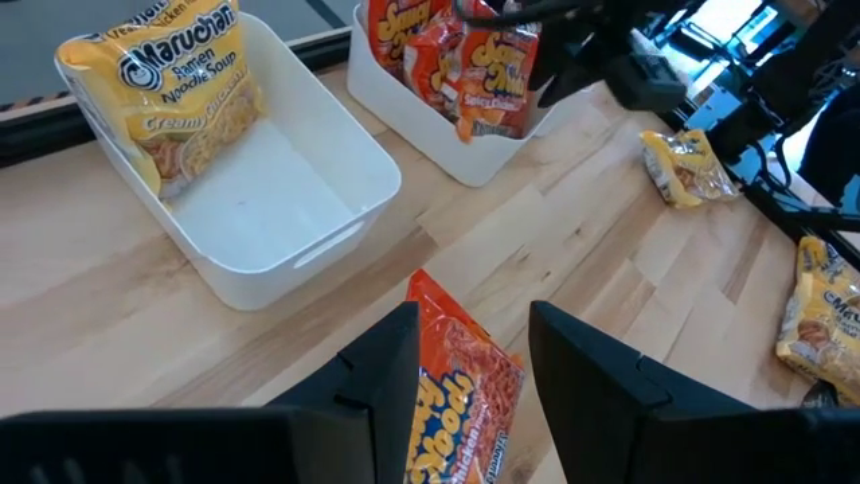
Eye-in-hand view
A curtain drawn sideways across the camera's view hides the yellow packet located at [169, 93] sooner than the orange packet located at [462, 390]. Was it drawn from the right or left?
left
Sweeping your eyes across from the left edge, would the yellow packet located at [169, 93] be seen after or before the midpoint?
before
